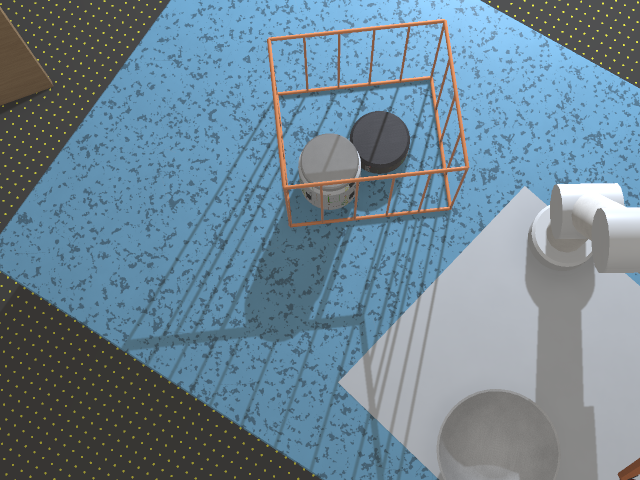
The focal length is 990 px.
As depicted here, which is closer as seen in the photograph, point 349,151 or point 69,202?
point 349,151

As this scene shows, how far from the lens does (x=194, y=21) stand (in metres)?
1.468

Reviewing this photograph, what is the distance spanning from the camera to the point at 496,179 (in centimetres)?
140.2

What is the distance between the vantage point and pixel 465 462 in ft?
4.272

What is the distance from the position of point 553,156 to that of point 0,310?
3.884 feet

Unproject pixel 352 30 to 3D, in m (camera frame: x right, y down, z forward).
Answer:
(0.042, -0.268, 1.259)

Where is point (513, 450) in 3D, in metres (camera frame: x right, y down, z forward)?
(0.256, 0.279, 1.306)

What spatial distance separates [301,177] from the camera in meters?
1.326

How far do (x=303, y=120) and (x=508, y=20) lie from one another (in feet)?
1.121

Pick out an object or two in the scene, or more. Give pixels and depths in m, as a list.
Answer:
- bowl (498, 439): 1.310 m

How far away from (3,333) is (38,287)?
686 millimetres

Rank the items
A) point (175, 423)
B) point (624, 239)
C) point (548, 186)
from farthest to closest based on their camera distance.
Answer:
point (175, 423) > point (548, 186) > point (624, 239)

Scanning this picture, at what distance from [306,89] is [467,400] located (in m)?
0.498

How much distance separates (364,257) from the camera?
137.7 cm

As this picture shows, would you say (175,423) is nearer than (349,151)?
No

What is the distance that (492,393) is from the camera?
1289 millimetres

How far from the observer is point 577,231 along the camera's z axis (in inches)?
47.71

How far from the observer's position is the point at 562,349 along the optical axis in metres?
1.342
